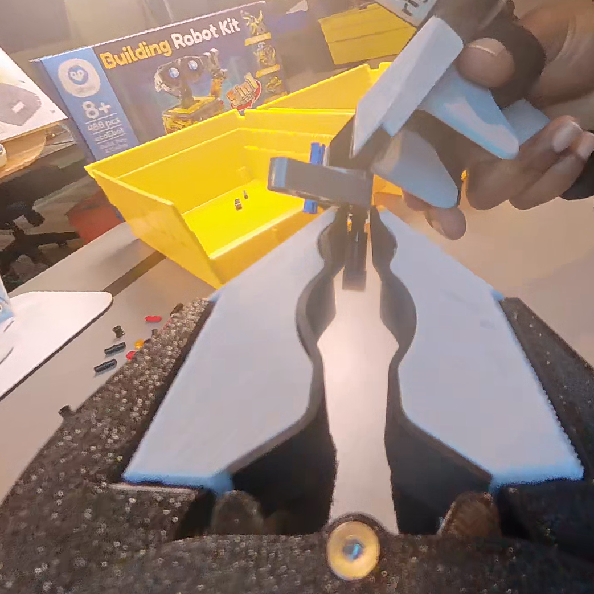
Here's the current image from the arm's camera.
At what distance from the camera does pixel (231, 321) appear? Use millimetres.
Somewhere near 94 mm.

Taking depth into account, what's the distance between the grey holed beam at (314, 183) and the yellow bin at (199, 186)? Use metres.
Roughly 0.559 m.

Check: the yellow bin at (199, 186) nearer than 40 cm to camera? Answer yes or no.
No

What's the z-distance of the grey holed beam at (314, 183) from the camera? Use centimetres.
About 12.1 cm from the camera.

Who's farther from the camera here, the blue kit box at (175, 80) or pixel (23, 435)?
The farther one is the blue kit box at (175, 80).

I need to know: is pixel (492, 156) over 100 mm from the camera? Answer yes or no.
Yes

